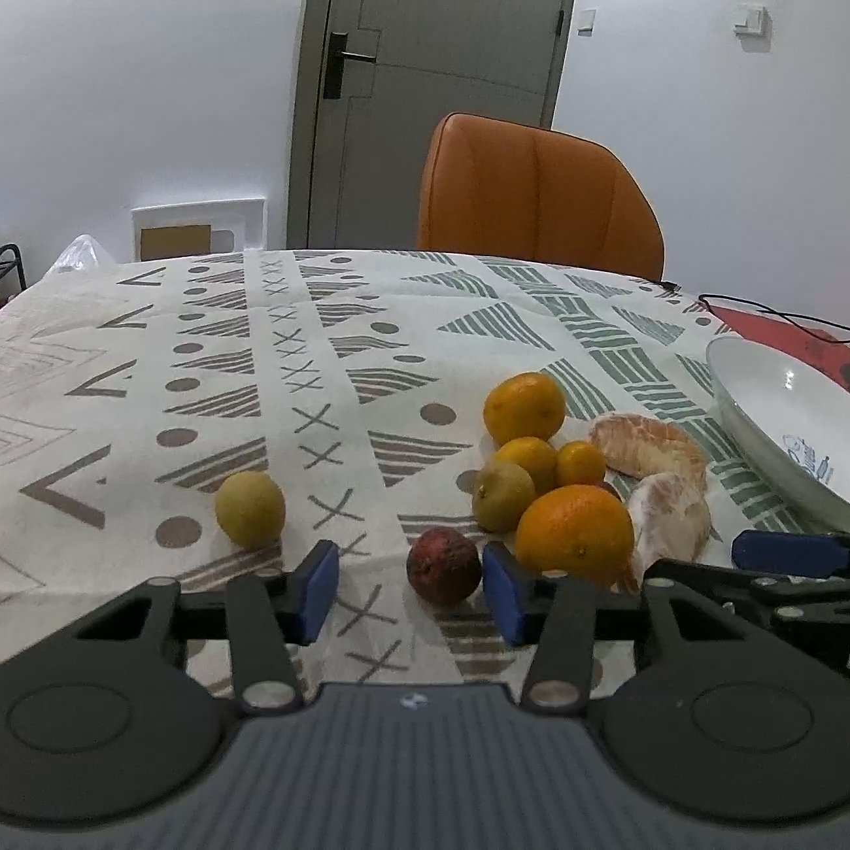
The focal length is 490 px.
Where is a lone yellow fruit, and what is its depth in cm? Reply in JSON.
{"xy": [250, 509], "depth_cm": 15.9}
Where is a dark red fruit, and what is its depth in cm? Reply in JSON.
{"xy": [443, 565], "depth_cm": 15.1}
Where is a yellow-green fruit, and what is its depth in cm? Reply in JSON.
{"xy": [501, 494], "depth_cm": 18.0}
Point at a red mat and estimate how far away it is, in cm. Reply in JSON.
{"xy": [776, 333], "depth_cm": 50.7}
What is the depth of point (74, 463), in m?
0.176
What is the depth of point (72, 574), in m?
0.140
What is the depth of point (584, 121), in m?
1.260
